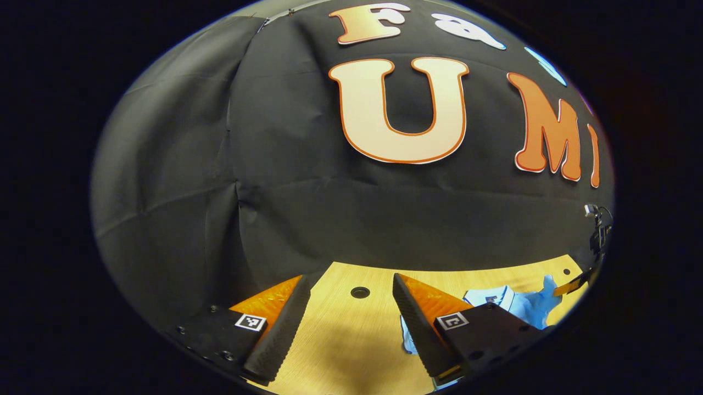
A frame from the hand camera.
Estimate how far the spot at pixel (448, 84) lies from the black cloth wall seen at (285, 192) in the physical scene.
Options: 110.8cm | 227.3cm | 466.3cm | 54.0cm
54.0cm
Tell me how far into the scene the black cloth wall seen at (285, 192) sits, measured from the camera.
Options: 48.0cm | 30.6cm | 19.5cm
48.0cm
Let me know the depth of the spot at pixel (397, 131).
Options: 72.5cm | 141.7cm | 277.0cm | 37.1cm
37.1cm
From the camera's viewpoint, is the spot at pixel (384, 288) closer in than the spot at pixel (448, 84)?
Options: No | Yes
No
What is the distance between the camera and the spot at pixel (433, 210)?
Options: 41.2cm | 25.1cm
41.2cm
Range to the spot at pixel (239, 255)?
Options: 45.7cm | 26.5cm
45.7cm
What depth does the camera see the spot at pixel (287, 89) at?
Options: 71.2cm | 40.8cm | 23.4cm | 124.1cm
40.8cm
